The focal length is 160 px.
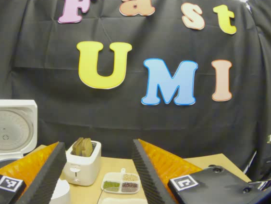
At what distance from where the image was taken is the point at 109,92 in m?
0.946

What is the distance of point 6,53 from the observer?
0.749 m

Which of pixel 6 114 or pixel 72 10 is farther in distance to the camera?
pixel 72 10

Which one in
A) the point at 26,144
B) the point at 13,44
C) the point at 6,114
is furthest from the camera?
the point at 13,44

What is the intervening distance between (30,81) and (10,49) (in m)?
0.333

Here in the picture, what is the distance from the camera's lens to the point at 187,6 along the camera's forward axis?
2.944 feet

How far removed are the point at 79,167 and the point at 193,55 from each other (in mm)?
981

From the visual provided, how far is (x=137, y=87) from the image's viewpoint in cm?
95.5

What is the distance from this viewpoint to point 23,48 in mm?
841

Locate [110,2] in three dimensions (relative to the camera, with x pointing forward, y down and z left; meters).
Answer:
(0.869, -0.799, 0.136)

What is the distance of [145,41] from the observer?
921 millimetres

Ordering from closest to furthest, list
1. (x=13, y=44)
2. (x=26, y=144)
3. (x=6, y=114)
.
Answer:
(x=6, y=114), (x=26, y=144), (x=13, y=44)

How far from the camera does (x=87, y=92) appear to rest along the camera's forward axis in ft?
3.067

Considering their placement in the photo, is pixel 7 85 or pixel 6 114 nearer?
pixel 6 114

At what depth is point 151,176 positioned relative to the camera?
99mm

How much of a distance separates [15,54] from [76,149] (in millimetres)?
933

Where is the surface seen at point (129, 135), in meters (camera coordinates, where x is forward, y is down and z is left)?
(0.996, 0.249, 0.034)

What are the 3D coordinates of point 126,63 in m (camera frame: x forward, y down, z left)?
(0.925, -0.273, 0.054)

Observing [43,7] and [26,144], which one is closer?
[26,144]

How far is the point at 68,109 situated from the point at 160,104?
59.9cm

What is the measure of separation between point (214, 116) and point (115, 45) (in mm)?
883

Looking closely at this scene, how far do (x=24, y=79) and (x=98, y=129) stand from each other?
67.5 centimetres

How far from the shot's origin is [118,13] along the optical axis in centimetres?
88.5
